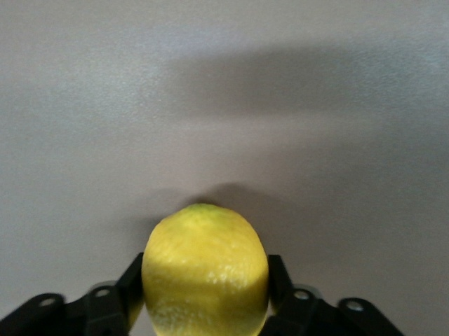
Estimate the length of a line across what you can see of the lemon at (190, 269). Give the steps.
Actual span ≈ 5.8 cm
Edges: (142, 269), (267, 269)
Span in pixels = 267 − 142 = 125 px
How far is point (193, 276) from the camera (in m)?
0.112
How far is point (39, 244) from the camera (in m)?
0.169
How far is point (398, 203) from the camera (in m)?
0.152
